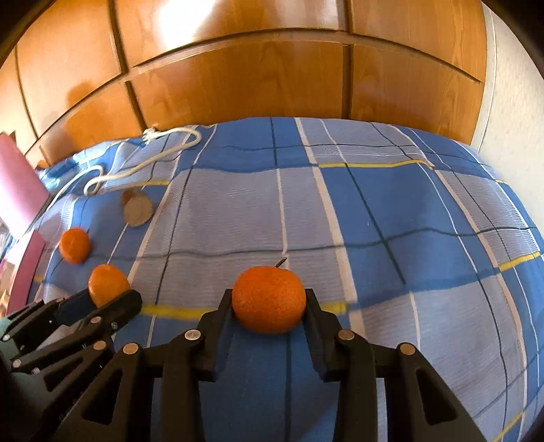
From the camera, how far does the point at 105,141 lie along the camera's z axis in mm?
336

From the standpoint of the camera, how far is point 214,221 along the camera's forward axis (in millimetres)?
177

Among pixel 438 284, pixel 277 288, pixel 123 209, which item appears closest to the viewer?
pixel 277 288

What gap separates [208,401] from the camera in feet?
0.264

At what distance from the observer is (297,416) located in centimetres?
7.3

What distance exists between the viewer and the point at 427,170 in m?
0.213

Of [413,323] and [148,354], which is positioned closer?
[148,354]

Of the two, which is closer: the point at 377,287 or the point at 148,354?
the point at 148,354

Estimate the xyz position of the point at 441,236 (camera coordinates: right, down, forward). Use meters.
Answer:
(0.152, 0.010, 0.146)

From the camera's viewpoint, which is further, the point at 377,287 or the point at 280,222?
the point at 280,222

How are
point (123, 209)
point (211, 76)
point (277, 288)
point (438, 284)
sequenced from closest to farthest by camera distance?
point (277, 288) → point (438, 284) → point (123, 209) → point (211, 76)

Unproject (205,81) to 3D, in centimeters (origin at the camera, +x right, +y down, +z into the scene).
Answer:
(-11.1, -24.2, 29.4)

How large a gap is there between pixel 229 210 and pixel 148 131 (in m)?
0.296

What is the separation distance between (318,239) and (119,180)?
271mm

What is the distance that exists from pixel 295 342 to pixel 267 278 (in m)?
0.044

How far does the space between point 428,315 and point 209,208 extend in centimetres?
19.7

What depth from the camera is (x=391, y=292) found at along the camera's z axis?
11.9cm

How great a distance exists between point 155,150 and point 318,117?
0.931 ft

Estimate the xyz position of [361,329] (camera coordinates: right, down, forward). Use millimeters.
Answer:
(54, 63, 105)

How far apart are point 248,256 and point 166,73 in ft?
1.159

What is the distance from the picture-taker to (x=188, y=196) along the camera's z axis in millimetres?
201

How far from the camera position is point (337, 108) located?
0.335 meters

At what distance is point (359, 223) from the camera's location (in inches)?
6.45
